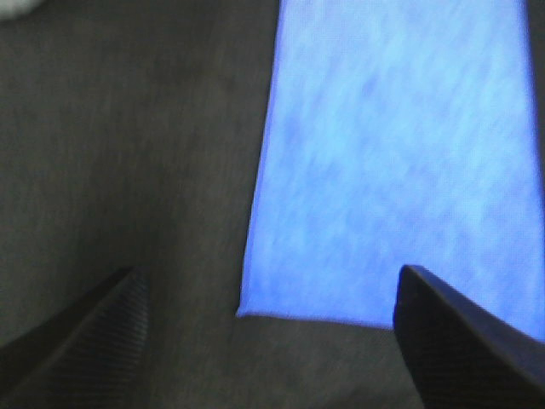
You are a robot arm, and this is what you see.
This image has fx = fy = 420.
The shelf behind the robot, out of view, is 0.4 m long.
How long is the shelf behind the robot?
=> 0.4 m
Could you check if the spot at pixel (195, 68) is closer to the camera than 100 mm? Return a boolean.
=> false
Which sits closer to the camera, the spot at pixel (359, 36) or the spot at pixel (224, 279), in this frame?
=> the spot at pixel (224, 279)
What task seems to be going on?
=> The gripper seems to be handling or about to grasp a blue cloth.
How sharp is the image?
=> Blurry and low-resolution
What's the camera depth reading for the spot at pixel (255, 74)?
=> approximately 348 mm
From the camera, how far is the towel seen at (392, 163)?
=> approximately 391 mm
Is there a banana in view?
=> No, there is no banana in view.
